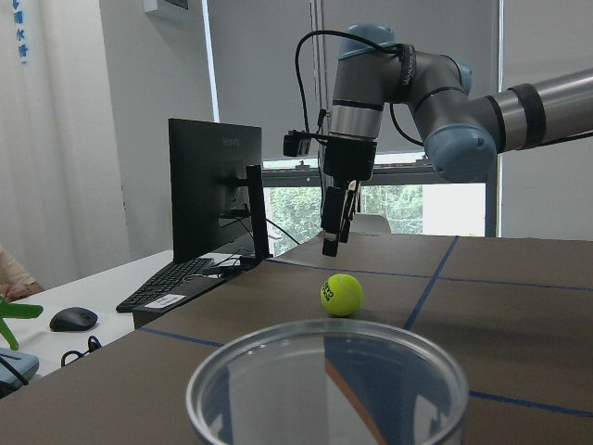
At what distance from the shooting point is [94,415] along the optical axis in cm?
46.8

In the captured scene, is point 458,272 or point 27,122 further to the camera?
point 27,122

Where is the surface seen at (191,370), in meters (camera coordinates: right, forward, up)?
(-0.135, 0.553, -0.188)

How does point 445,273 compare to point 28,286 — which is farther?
point 28,286

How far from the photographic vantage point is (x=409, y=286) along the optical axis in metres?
0.817

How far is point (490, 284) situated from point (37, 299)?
113.0cm

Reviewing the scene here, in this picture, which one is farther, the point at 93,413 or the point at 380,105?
the point at 380,105

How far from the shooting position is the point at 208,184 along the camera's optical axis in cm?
103.6

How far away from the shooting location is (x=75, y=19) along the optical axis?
6.754 ft

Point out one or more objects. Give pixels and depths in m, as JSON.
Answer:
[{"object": "monitor", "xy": [215, 189], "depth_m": 1.072}]

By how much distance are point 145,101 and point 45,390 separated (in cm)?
200.8

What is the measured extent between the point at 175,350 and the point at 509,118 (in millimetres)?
538

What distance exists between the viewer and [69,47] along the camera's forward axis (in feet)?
6.910

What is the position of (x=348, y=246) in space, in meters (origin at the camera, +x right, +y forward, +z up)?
(0.140, 1.150, -0.058)

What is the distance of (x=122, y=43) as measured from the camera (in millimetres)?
2135

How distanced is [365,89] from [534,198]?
73.52 inches

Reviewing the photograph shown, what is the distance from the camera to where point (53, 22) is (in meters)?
2.110

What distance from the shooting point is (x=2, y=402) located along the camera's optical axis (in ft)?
1.640
